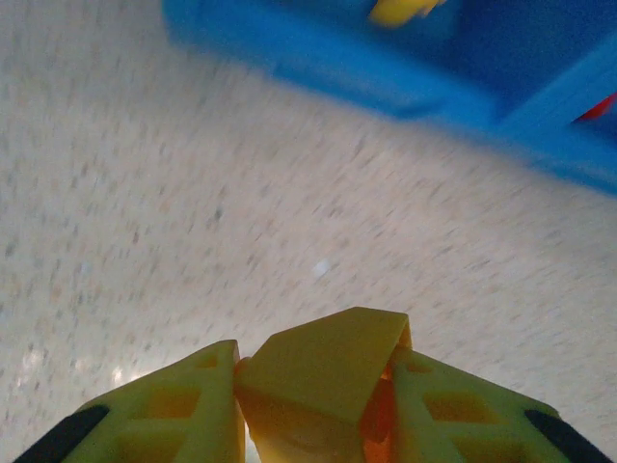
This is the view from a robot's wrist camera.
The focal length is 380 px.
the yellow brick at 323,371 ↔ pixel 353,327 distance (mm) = 16
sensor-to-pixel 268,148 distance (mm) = 195
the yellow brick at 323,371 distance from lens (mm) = 74
